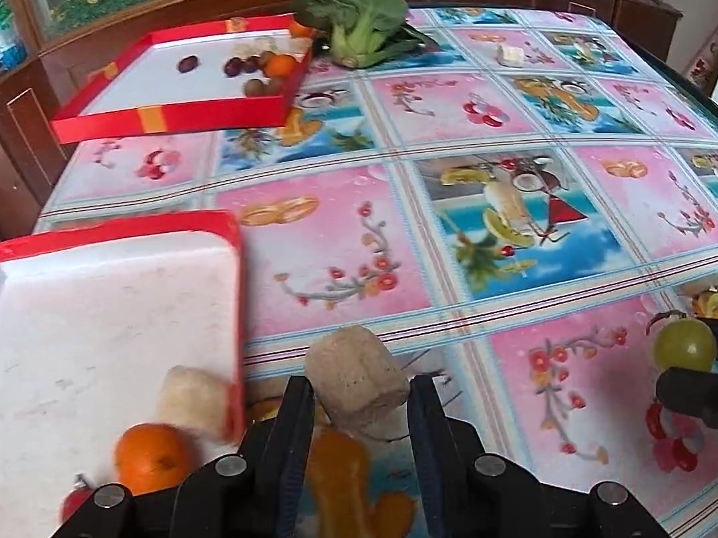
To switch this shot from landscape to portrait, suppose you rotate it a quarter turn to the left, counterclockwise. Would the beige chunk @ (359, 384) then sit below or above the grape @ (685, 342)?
below
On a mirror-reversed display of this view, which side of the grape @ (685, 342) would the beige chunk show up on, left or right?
right
